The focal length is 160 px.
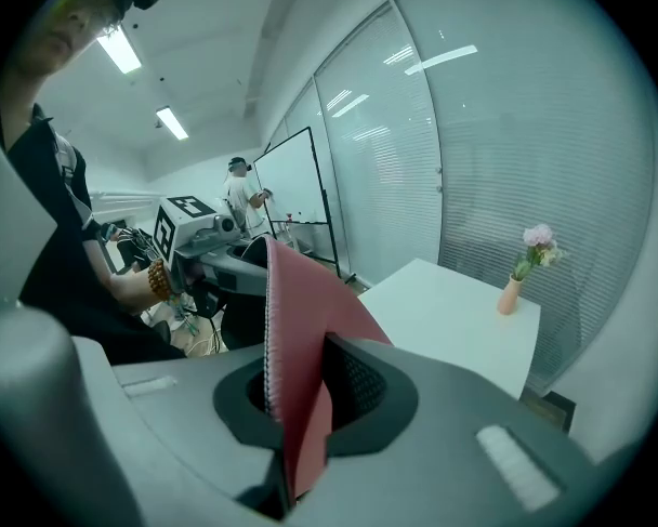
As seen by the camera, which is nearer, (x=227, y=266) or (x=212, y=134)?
(x=227, y=266)

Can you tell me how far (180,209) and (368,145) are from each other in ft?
4.324

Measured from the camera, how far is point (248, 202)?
59.87 inches

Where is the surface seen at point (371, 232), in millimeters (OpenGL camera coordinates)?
(398, 290, -1470)

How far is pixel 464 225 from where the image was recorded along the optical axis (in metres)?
0.744

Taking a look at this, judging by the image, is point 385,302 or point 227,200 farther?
point 227,200

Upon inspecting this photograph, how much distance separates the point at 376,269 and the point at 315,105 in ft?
6.081

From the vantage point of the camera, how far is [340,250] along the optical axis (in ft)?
6.815

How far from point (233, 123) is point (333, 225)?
12.053 feet

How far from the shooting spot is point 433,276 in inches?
25.64

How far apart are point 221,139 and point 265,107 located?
140.8cm

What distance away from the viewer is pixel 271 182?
1.809m

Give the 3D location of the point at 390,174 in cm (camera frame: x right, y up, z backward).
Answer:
(43.9, 62.6, -102.7)

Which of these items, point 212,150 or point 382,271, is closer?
point 382,271

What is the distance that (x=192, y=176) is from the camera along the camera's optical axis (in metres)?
2.758

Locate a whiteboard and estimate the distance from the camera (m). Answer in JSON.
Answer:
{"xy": [289, 193], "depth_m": 1.672}

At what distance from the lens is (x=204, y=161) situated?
9.066 ft

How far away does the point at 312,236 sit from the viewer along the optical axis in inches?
99.88
